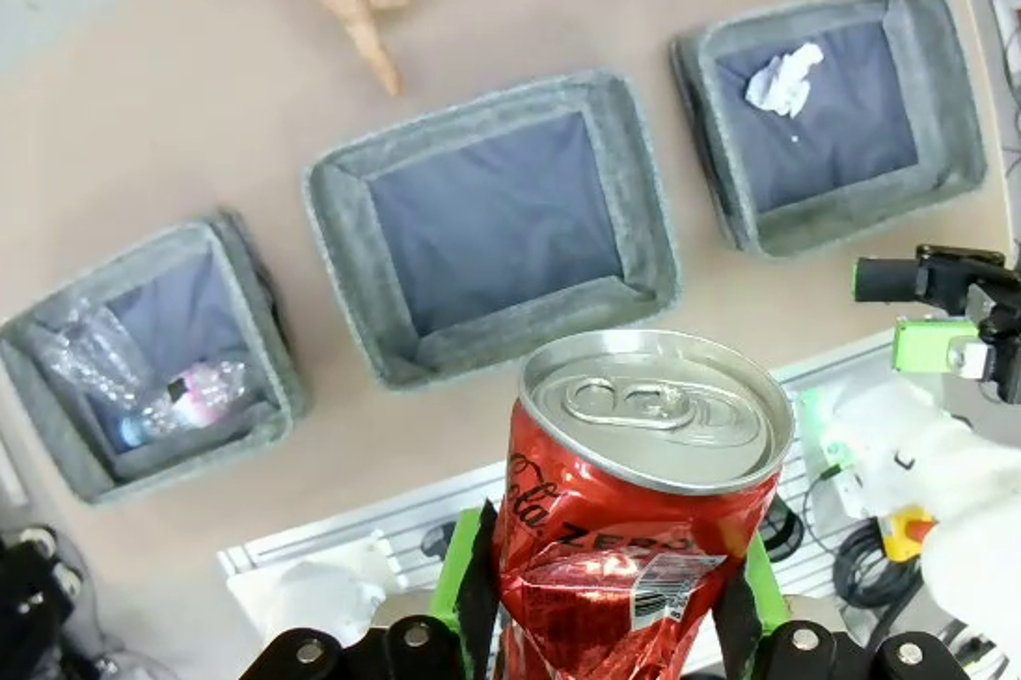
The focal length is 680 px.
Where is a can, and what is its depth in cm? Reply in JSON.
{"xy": [630, 522], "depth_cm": 11.1}
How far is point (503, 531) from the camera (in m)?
0.127
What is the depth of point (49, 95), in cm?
50.2
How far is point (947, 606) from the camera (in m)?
0.576
